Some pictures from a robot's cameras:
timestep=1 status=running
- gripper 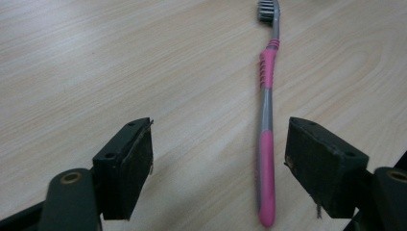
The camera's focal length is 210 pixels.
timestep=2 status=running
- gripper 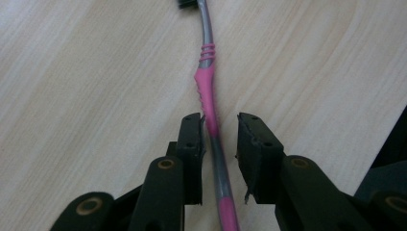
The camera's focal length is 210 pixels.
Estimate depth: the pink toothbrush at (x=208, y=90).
About 11.9 centimetres.
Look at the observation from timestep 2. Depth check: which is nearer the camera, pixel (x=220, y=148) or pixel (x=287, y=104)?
Pixel (x=220, y=148).
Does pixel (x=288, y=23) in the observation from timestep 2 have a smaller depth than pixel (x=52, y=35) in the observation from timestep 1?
Yes.
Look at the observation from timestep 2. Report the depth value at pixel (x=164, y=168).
About 6.8 centimetres.
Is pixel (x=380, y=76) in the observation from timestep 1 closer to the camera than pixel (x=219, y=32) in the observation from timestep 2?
No.
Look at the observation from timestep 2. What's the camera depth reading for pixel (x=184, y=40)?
About 12.7 centimetres.
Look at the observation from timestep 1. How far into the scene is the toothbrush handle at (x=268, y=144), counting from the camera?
About 12.0 centimetres.
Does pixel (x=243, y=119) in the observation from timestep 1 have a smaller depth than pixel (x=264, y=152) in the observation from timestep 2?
No.
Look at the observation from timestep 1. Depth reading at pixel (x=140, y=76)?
About 14.5 centimetres.
